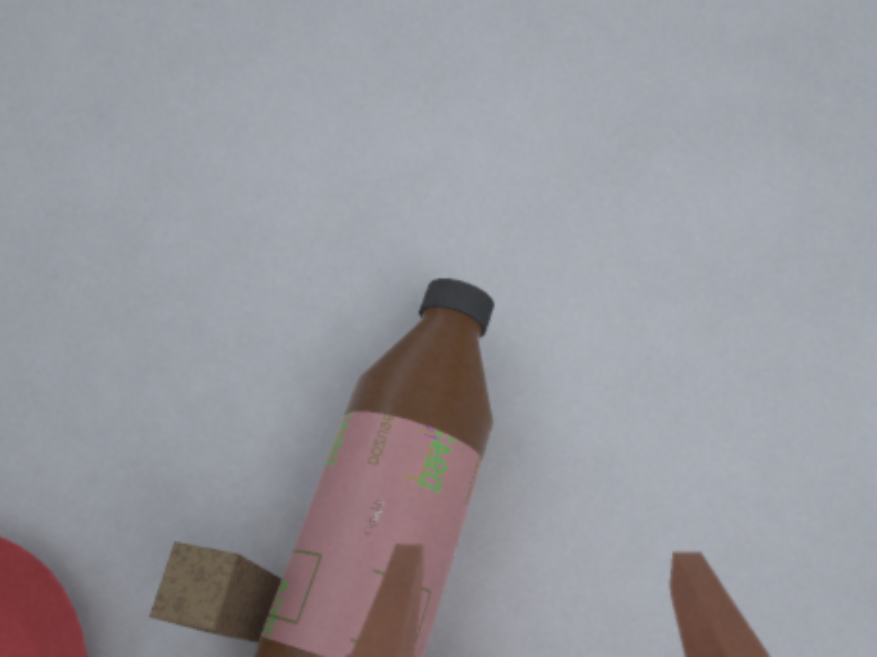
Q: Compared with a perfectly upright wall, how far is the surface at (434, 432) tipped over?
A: 65°
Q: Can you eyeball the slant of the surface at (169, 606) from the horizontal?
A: 1°
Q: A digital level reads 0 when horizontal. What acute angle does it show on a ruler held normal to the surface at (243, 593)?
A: 0°
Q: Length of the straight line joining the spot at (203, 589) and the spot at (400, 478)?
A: 2.9 inches
